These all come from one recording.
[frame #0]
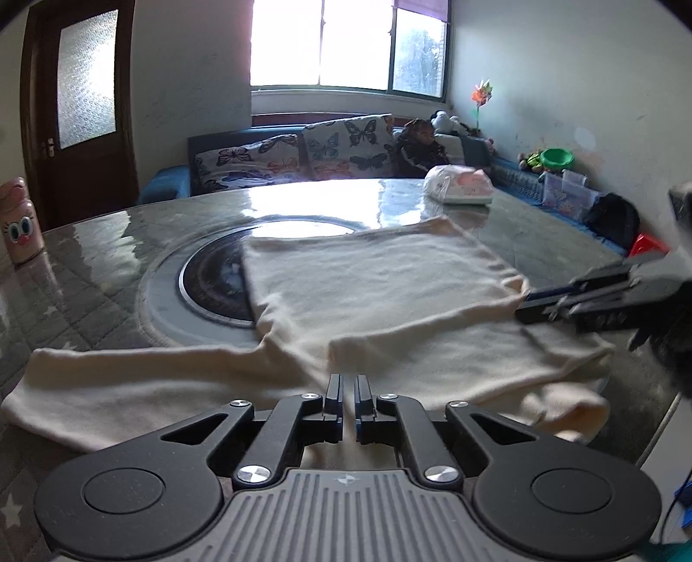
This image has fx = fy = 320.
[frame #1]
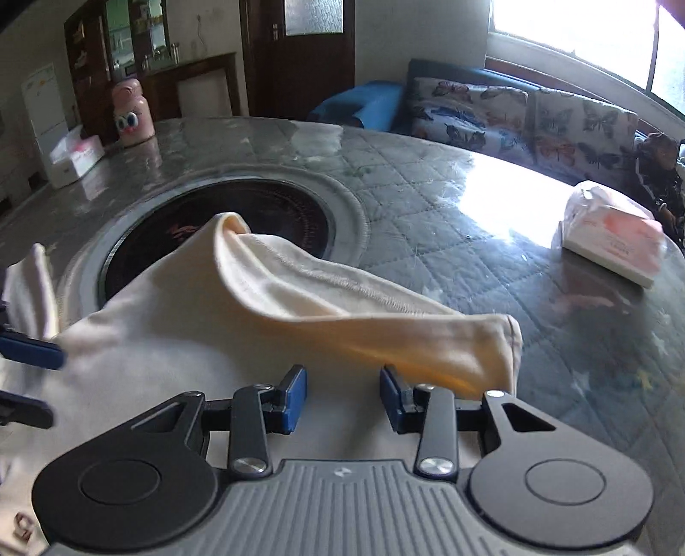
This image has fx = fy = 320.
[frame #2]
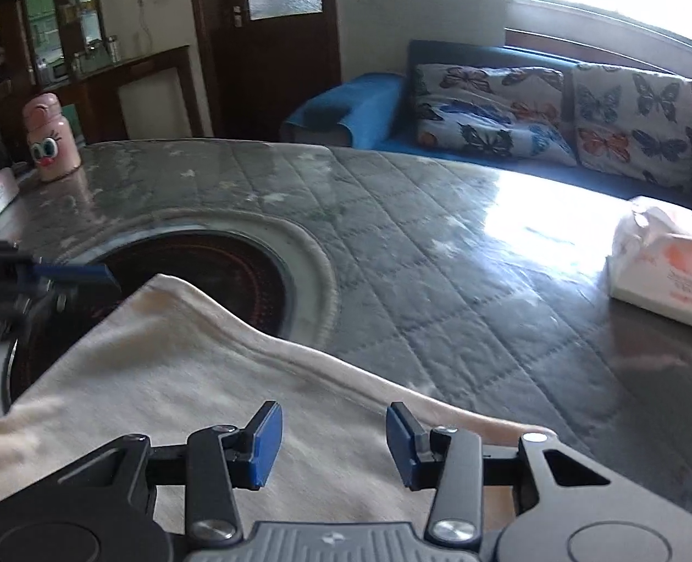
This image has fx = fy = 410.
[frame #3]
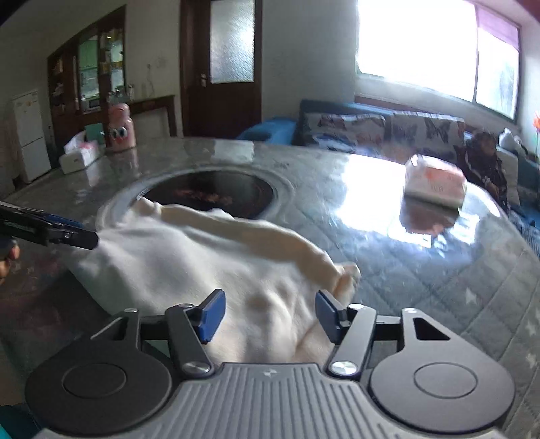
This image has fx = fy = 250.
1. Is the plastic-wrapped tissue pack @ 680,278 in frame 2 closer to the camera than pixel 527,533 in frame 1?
No.
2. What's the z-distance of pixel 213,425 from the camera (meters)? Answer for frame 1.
Approx. 0.087 metres.
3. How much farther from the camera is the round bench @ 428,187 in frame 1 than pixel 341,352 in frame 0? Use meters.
0.129 metres.
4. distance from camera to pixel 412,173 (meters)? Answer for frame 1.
Approx. 0.361 metres.
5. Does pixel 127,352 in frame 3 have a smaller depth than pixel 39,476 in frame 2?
Yes.
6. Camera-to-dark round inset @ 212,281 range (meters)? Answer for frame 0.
Approx. 0.312 metres.
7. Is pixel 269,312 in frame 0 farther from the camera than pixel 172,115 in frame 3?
No.
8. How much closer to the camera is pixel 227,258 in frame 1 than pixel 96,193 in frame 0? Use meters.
1.390 metres.
